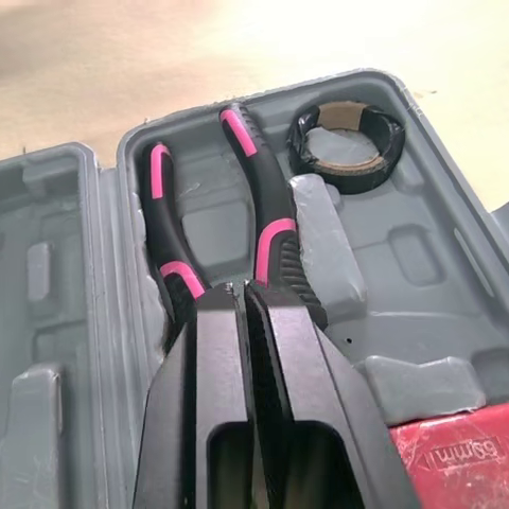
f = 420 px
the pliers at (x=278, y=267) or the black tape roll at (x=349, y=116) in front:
pliers
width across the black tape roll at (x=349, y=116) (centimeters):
4.4
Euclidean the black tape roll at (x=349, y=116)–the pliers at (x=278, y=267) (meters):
0.088
